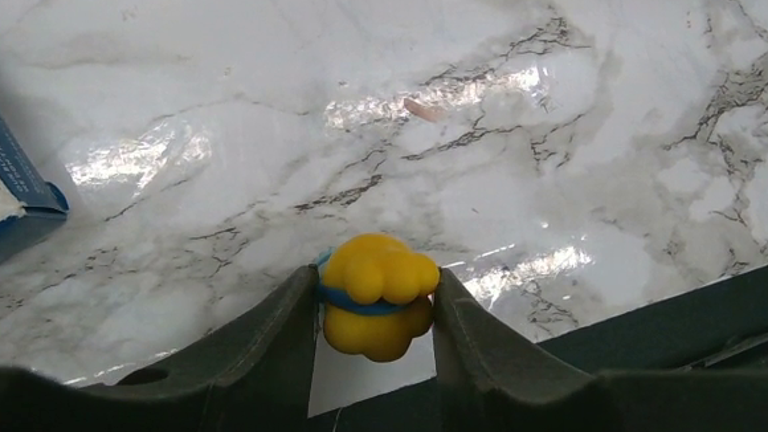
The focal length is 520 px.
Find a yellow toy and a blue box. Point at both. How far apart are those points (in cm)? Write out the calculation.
Yellow toy: at (376, 286), depth ≈ 12.1 cm
Blue box: at (15, 207), depth ≈ 11.5 cm
Difference in the image plane ≈ 8.3 cm
Depth difference = 12.1 - 11.5 = 0.6 cm
Total distance = sqrt(difference in the image plane^2 + depth difference^2) = sqrt(8.3^2 + 0.6^2) = 8.3 cm
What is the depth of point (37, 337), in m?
0.144
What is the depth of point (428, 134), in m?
0.181
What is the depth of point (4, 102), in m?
0.143
